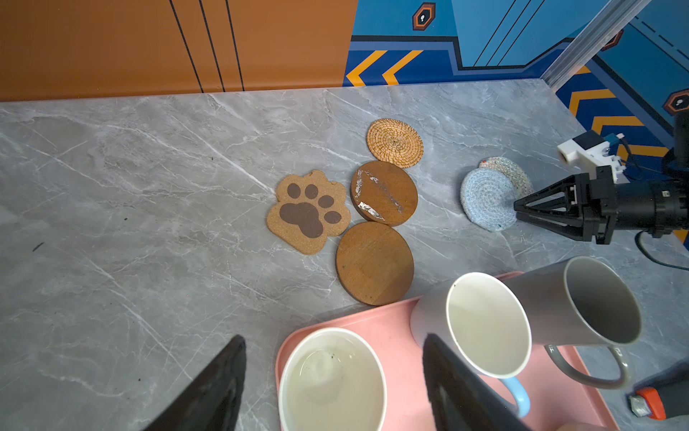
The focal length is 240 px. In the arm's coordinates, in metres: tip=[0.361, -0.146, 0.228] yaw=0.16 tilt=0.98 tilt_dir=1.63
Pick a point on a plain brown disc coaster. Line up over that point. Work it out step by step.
Plain brown disc coaster: at (374, 259)
Going straight down, the gripper lands at: (309, 353)
Offset right in the picture ~ 0.090 m
Offset up in the picture ~ 0.107 m
Picture right, in the arm's axes = (cos(yaw), sin(yaw)) = (cos(0.16), sin(0.16)) = (0.987, 0.159)
Picture up, in the arm's axes = (-sin(yaw), cos(yaw)) = (-0.159, 0.987)
Move = offset right * picture right + offset up * picture up = 0.090 * (0.987, 0.159) + 0.107 * (-0.159, 0.987) = (0.072, 0.120) m
New position = tip + move = (0.361, -0.146) + (0.072, 0.120) = (0.433, -0.026) m
Distance to move = sqrt(0.072**2 + 0.120**2) = 0.140 m
Already lined up (within 0.02 m)? 0.140 >= 0.02, so no
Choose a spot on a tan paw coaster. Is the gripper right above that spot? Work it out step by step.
Tan paw coaster: at (309, 216)
Going straight down, the gripper lands at: (309, 353)
Offset right in the picture ~ -0.001 m
Offset up in the picture ~ 0.162 m
Picture right, in the arm's axes = (cos(yaw), sin(yaw)) = (cos(0.16), sin(0.16)) = (0.987, 0.159)
Picture up, in the arm's axes = (-sin(yaw), cos(yaw)) = (-0.159, 0.987)
Move = offset right * picture right + offset up * picture up = -0.001 * (0.987, 0.159) + 0.162 * (-0.159, 0.987) = (-0.027, 0.160) m
New position = tip + move = (0.361, -0.146) + (-0.027, 0.160) = (0.334, 0.014) m
Distance to move = sqrt((-0.027)**2 + 0.160**2) = 0.162 m
Lined up (within 0.02 m)? 0.162 >= 0.02, so no
